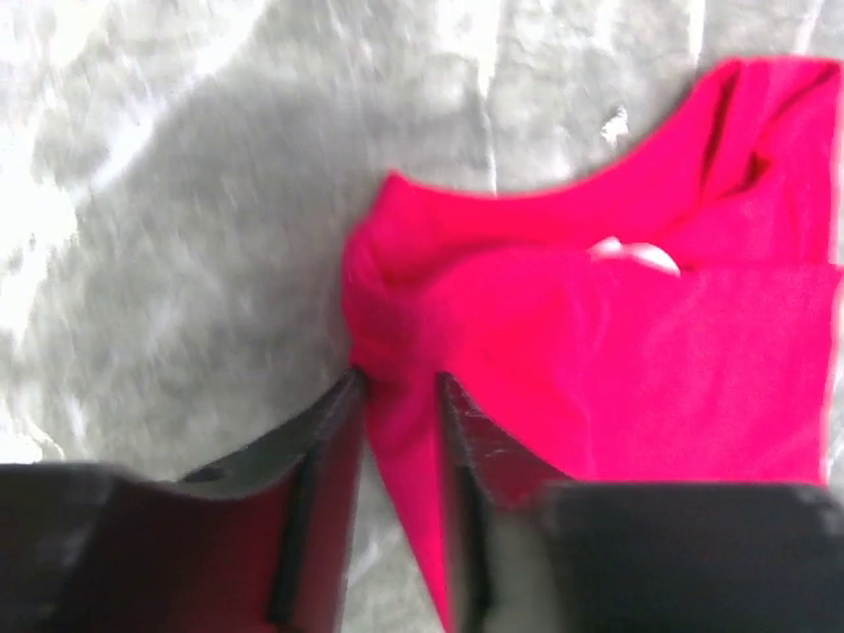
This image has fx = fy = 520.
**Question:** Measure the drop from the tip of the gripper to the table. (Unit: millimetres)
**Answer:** 16 mm.

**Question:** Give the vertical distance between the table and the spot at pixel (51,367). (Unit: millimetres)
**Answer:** 0 mm.

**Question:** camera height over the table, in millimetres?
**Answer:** 144 mm.

